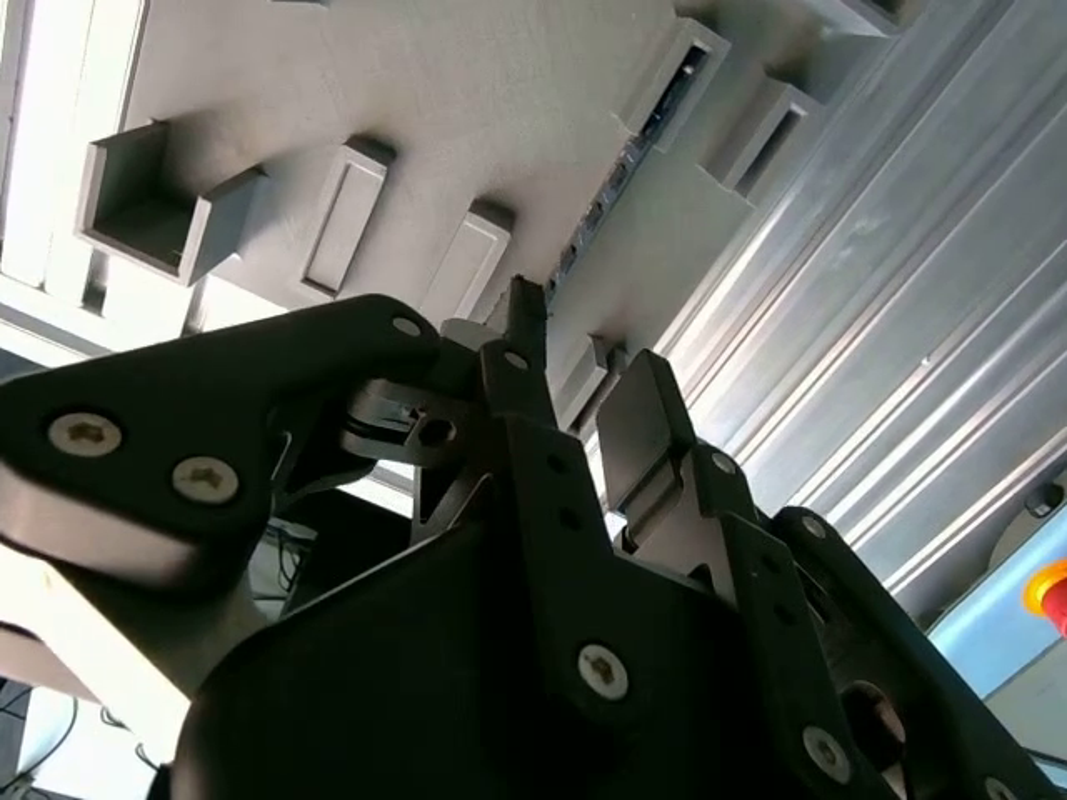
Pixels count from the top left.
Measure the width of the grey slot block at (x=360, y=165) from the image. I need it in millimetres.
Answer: 17mm.
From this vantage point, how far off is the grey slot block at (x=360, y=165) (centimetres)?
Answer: 22cm.
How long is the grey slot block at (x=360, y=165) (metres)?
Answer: 0.06m.
